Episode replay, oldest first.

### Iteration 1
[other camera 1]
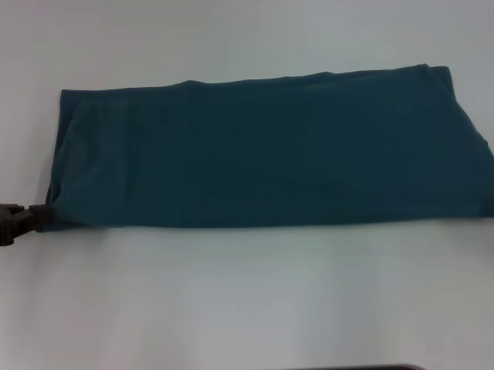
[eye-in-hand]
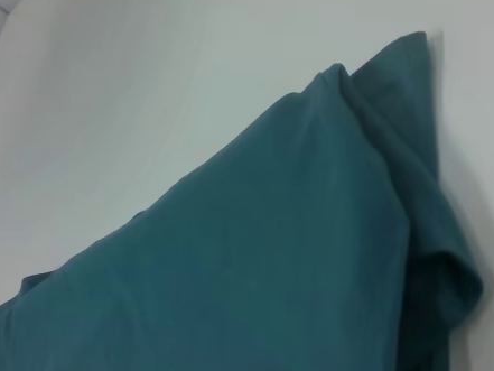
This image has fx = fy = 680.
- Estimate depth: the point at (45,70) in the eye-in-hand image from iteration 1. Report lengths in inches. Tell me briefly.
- I'd estimate 35.8 inches.
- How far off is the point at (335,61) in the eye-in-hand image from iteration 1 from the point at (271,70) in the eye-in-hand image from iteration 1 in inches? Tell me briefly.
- It comes to 2.4 inches.

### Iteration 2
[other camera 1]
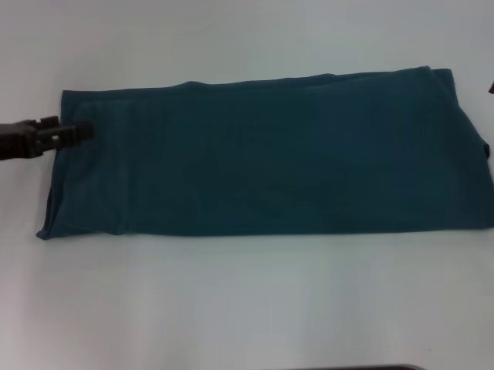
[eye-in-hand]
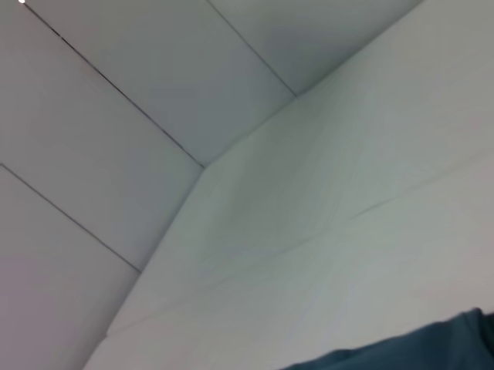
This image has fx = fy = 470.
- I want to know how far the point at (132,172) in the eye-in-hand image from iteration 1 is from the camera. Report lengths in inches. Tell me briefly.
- I'd estimate 20.9 inches.
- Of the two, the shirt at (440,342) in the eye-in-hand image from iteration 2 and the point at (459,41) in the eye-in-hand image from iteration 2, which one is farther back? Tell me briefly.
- I think the point at (459,41) in the eye-in-hand image from iteration 2.
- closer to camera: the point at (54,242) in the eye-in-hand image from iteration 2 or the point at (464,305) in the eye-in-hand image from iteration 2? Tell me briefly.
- The nearer one is the point at (464,305) in the eye-in-hand image from iteration 2.
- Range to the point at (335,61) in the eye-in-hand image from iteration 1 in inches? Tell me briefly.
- Close to 15.6 inches.
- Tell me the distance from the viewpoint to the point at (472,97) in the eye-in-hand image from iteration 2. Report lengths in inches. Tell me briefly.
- That's 21.5 inches.
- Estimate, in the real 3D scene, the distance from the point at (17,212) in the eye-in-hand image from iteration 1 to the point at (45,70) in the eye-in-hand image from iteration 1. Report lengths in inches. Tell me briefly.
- About 11.0 inches, straight-line.
